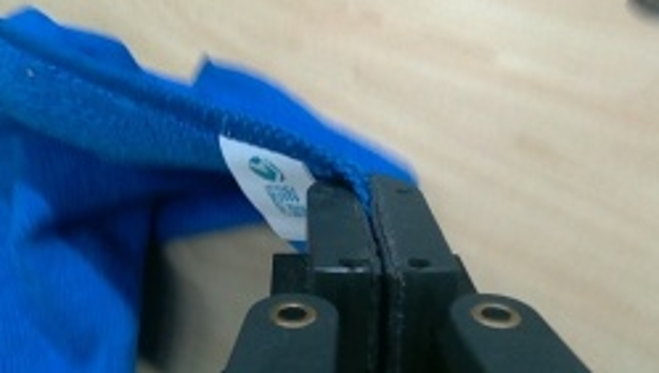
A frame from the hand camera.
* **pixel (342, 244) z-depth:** 3.4 inches
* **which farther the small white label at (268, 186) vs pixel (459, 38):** Pixel (459, 38)
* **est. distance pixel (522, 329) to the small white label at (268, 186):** 3.3 inches
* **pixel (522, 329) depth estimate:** 2.7 inches
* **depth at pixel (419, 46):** 12.6 inches
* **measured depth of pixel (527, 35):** 12.7 inches
